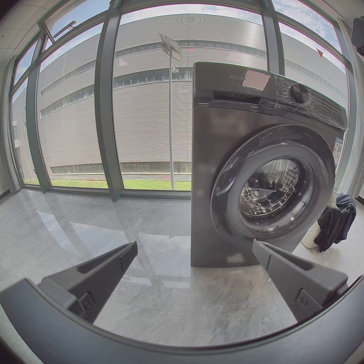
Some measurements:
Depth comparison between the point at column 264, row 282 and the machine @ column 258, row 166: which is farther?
the point at column 264, row 282

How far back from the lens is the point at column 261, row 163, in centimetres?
29.2 centimetres

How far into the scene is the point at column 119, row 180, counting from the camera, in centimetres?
124.1 centimetres

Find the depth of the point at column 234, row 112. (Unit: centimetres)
26.4 centimetres

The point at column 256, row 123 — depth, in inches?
10.4 inches

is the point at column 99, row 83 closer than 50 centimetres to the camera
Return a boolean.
false

